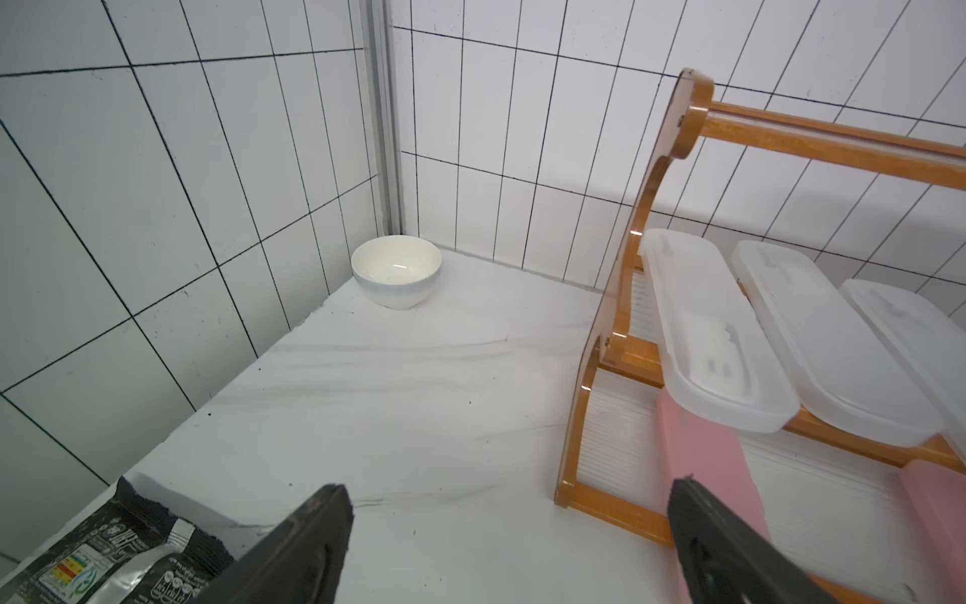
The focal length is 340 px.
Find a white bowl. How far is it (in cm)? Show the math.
Location: (397, 262)
Endpoints: (351, 259), (436, 281)
Apparent span = sqrt((436 - 351)^2 + (281 - 259)^2) = 88 px
Physical span: about 12.7 cm
Depth = focal length * physical span / apparent span = 340 * 12.7 / 88 = 49.1 cm
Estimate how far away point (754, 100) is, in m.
0.42
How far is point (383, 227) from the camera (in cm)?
65.3
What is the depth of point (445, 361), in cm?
41.2
